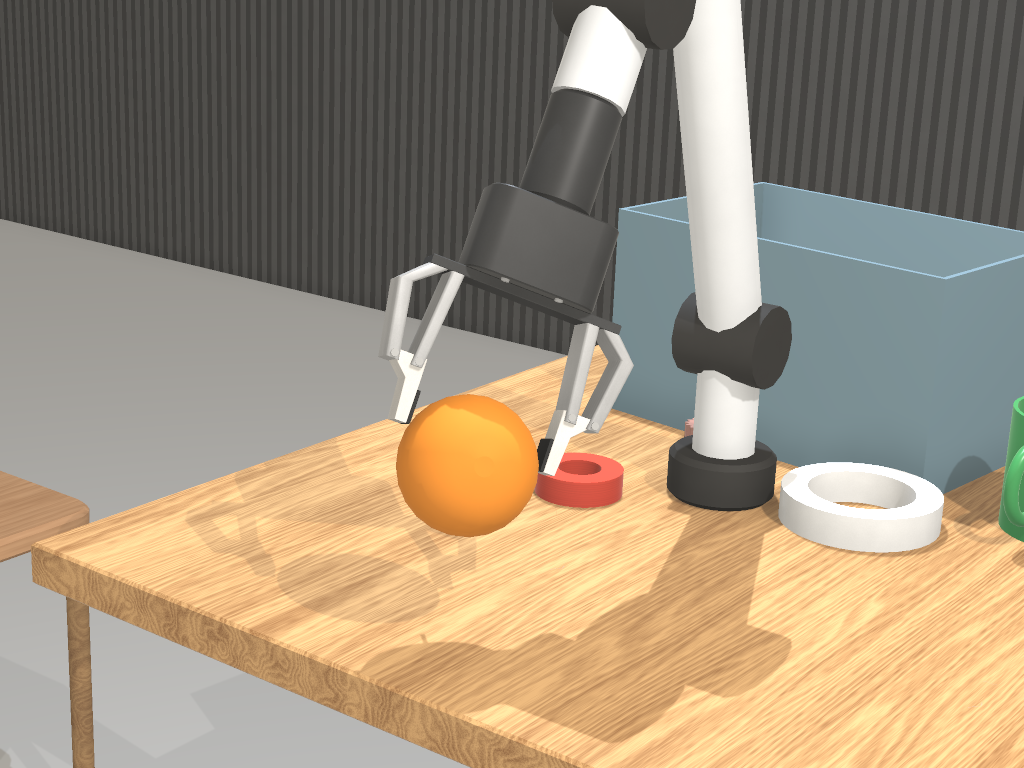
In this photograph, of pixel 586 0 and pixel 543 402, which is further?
pixel 543 402

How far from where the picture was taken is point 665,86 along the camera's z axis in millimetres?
4246

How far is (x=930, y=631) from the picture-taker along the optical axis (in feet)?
3.525

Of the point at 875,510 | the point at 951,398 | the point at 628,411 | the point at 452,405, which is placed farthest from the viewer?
the point at 628,411

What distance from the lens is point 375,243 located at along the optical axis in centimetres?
491.9

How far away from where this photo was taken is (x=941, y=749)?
0.933 metres

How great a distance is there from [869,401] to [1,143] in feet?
16.385

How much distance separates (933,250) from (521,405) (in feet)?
1.202

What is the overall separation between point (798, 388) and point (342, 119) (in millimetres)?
3697

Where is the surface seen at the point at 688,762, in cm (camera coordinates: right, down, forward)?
(9.2, 19.6, 90.9)

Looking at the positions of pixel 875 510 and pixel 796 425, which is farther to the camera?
pixel 796 425

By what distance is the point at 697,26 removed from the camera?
1.112 m

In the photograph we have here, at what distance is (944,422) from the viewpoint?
128.1cm

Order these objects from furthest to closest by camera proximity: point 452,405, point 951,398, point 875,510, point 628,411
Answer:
point 628,411 > point 951,398 > point 875,510 > point 452,405

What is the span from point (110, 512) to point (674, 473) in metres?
2.348

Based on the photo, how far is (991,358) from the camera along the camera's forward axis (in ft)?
4.308

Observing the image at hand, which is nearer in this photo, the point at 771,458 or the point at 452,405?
the point at 452,405

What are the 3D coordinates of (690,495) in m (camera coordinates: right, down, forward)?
(0.128, 0.080, 1.258)

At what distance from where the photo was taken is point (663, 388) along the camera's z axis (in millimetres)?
1431

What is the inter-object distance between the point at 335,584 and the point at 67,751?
1582 mm

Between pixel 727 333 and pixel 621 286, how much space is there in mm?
230

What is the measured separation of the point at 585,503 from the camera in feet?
4.103

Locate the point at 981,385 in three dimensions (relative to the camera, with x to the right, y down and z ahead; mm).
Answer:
(351, 1, 1311)
